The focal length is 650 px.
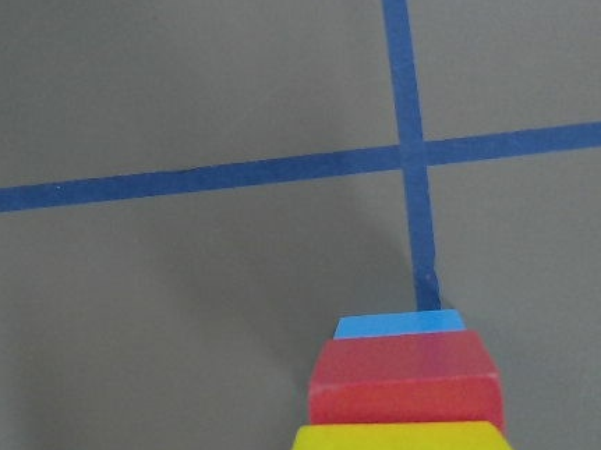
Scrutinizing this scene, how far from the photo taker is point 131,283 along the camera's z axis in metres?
0.277

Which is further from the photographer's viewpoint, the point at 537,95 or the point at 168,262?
the point at 168,262

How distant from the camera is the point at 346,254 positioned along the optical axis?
0.869 feet

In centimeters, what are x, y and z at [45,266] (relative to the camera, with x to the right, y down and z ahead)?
(-10.6, 1.7, 28.1)

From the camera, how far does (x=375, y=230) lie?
263 millimetres

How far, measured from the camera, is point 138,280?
0.277 metres

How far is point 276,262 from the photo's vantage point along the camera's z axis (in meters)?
0.269

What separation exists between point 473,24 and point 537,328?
0.125 metres

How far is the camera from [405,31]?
0.830 ft

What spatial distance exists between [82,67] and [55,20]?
0.073 feet

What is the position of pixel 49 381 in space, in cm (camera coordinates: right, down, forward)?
(-10.5, 6.6, 28.6)

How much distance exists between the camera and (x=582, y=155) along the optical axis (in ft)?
0.818

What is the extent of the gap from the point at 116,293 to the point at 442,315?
0.442ft

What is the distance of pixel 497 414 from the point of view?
170 mm

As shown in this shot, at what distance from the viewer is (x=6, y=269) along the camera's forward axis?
0.283 metres

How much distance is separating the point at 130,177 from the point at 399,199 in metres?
0.111

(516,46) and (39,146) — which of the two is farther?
(39,146)

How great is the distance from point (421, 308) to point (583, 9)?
0.136 meters

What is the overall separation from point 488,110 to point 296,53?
0.264 ft

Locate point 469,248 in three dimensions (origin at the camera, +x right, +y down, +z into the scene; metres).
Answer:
(0.068, 0.010, 0.259)
